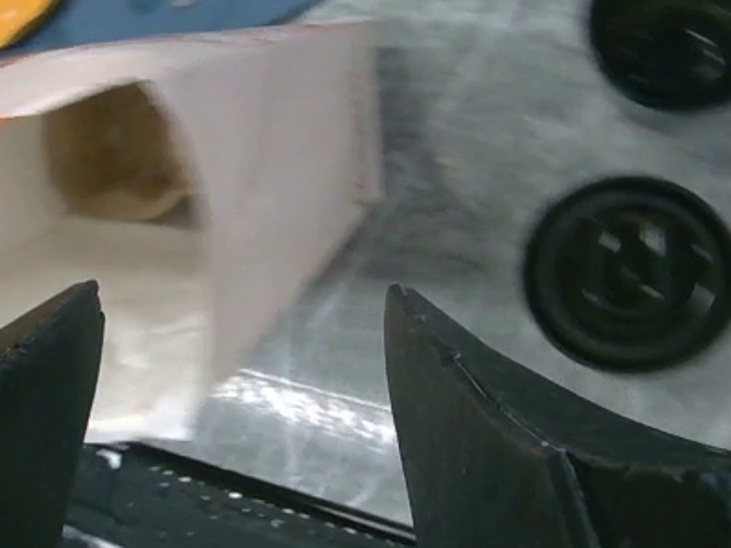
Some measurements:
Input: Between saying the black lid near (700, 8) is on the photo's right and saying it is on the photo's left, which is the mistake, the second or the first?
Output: the second
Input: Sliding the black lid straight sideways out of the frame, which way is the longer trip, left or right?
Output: left
